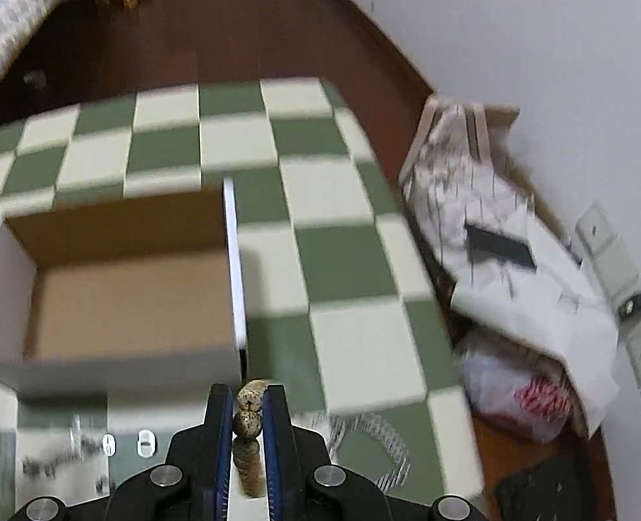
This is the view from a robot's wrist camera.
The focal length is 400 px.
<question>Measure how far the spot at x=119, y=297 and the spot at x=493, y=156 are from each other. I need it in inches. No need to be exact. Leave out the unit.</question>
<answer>33</answer>
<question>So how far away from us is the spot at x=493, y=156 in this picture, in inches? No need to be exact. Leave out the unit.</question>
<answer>33</answer>
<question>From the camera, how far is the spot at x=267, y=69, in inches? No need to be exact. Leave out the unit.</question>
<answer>52</answer>
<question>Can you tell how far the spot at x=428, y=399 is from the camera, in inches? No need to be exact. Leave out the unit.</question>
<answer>11</answer>
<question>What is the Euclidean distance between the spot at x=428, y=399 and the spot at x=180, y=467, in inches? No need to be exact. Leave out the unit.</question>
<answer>9</answer>
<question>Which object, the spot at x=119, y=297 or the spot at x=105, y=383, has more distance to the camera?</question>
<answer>spot at x=119, y=297</answer>
